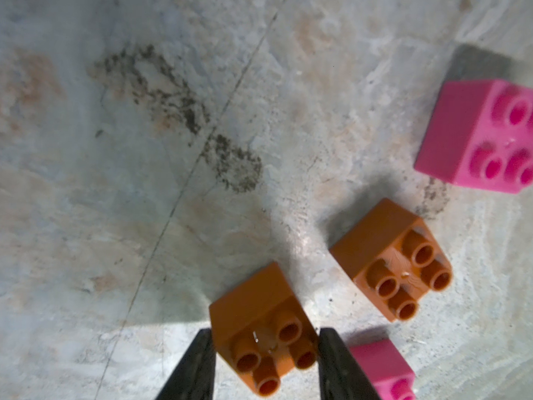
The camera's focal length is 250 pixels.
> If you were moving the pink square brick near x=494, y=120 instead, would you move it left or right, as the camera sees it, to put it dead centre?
Left.
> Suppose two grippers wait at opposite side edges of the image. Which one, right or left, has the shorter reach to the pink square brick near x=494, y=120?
Right.
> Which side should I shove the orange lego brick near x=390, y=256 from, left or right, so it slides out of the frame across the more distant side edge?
Right.
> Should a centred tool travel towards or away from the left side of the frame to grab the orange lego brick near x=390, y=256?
Away from.
